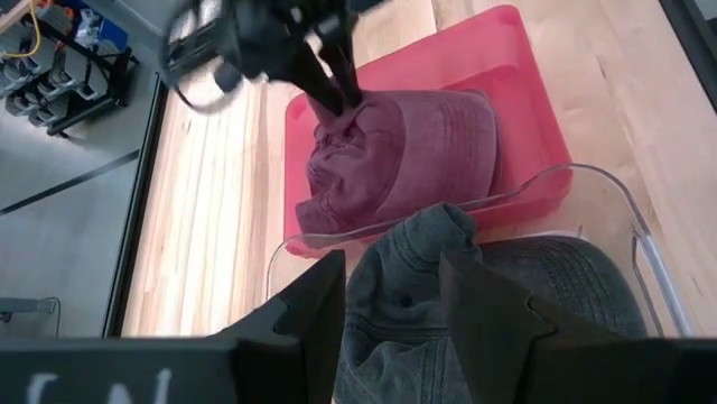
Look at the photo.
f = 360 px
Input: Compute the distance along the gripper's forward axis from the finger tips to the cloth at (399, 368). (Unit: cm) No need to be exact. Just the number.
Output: 7
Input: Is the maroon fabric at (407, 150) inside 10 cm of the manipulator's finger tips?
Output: No
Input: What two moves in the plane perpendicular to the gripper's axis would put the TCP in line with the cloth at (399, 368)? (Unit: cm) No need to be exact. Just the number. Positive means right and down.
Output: (1, 10)
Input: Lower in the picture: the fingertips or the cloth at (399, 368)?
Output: The cloth at (399, 368)
